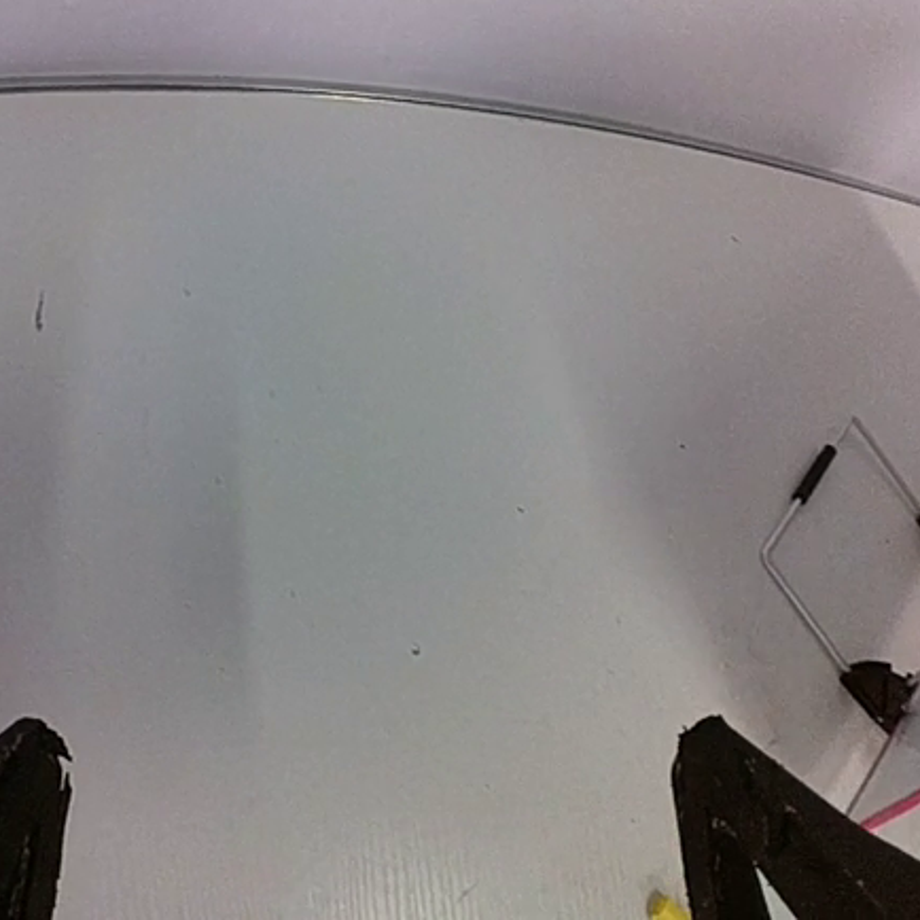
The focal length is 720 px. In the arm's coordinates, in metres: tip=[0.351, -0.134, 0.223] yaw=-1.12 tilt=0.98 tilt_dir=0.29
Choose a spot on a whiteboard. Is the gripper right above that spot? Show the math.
Whiteboard: pixel (331, 454)
Spot straight below the gripper: (258, 764)
Error right in the picture ≈ 0.029 m
Error up in the picture ≈ 0.152 m
Picture right, in the arm's axes = (cos(yaw), sin(yaw)) = (cos(-1.12), sin(-1.12)) = (0.436, -0.900)
Picture up, in the arm's axes = (-sin(yaw), cos(yaw)) = (0.900, 0.436)
Move = error right · picture right + error up · picture up = 0.029 · (0.436, -0.900) + 0.152 · (0.900, 0.436) = (0.149, 0.040) m
Target = tip + move = (0.351, -0.134) + (0.149, 0.040) = (0.500, -0.094) m
Distance to move = √(0.149² + 0.040²) = 0.154 m
Lined up (within 0.02 m)? 0.154 ≥ 0.02, so no
